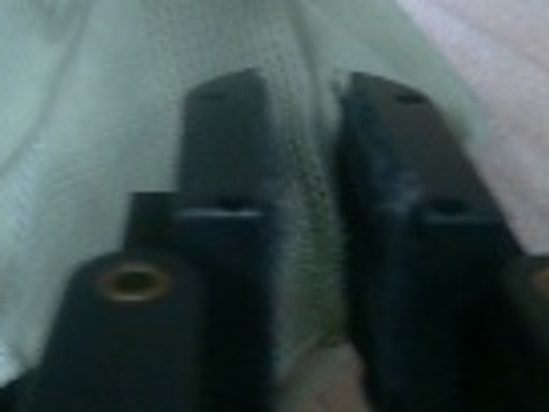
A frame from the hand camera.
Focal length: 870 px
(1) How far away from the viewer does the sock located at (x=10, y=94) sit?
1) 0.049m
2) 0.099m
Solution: 2) 0.099m
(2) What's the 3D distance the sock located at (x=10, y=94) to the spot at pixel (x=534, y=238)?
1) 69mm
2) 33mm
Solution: 1) 69mm
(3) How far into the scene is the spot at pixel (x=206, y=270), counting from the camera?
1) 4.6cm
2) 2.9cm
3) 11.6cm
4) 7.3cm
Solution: 4) 7.3cm
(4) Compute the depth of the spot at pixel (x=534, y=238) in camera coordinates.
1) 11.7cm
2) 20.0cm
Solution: 1) 11.7cm
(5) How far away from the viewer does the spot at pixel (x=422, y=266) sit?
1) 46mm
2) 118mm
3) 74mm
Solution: 3) 74mm
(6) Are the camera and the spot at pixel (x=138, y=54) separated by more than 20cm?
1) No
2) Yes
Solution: 1) No
